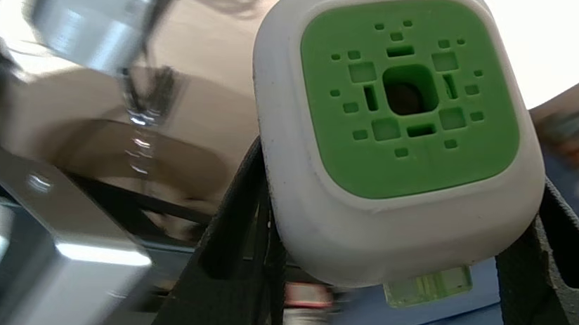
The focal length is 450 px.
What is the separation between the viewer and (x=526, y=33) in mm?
227

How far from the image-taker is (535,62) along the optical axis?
0.806 ft

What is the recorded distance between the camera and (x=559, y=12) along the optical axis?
0.218 meters

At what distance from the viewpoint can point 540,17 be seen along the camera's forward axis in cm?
21.8
